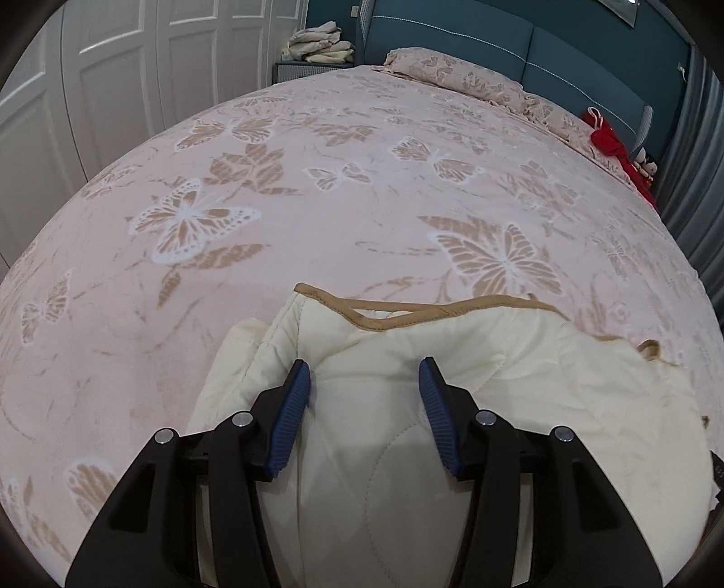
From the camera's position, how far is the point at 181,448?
60 millimetres

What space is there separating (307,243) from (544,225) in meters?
0.287

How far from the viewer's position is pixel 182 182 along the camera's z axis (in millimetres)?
223

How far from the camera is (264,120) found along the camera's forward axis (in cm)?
35.0

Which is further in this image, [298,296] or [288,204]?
[288,204]

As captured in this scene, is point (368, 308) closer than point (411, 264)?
Yes

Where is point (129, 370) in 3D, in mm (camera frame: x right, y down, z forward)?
(-131, 43, 112)

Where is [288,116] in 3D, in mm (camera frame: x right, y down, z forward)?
(-117, -285, 371)

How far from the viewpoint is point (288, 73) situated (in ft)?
4.023

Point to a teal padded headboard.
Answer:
(520, 40)

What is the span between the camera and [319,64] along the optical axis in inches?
45.91

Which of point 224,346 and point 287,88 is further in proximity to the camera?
point 287,88

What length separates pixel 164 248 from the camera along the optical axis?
0.170 m

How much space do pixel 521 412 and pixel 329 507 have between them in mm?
108

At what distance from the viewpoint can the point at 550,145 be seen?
26.89 inches

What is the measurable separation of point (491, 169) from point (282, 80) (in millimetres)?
1574

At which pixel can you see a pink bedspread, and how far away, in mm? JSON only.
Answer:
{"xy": [362, 190], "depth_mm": 253}

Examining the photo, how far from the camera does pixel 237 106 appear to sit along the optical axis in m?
0.387

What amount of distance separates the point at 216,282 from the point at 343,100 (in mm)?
511
